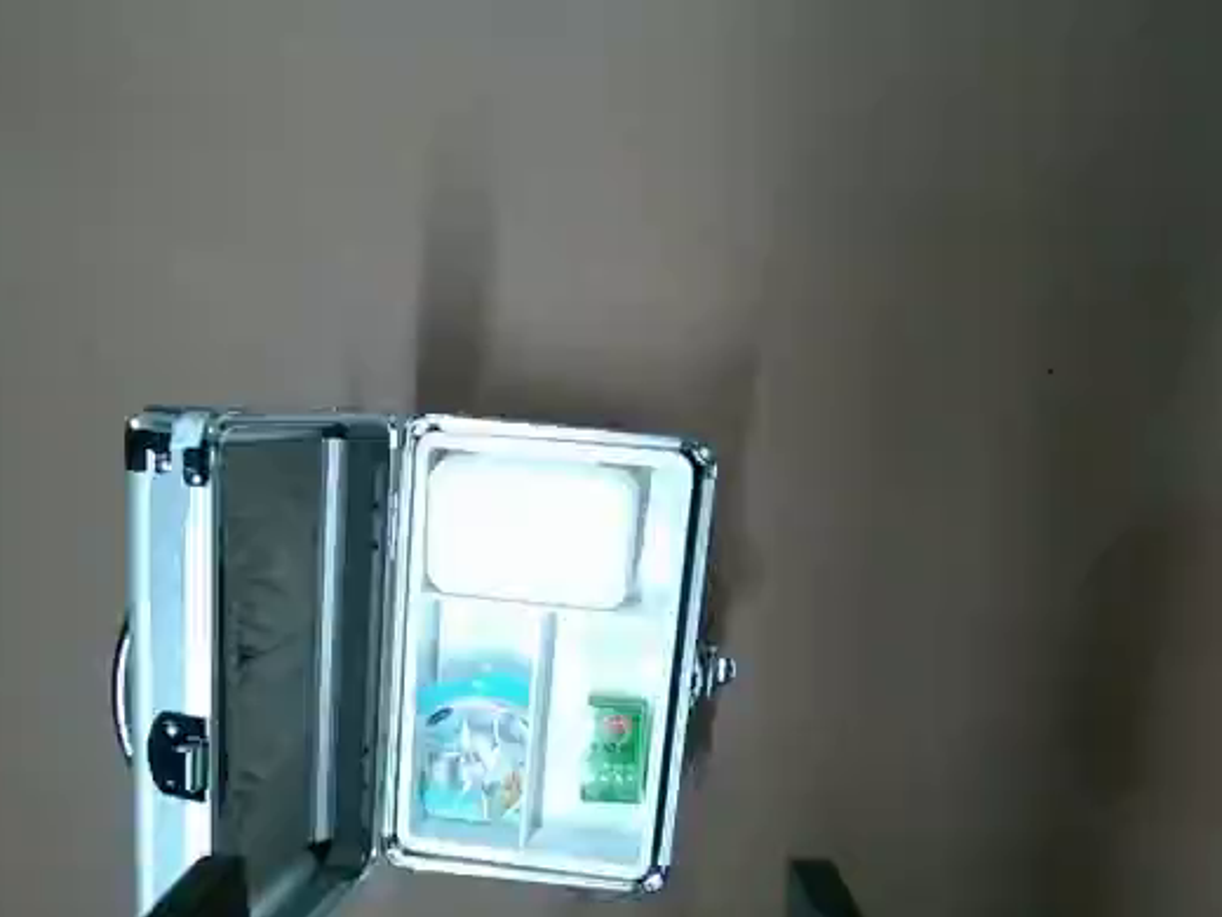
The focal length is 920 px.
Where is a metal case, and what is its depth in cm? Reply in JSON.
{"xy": [412, 645], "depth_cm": 50.3}
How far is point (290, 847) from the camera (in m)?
0.474
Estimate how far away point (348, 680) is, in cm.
49.3
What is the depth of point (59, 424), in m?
0.598
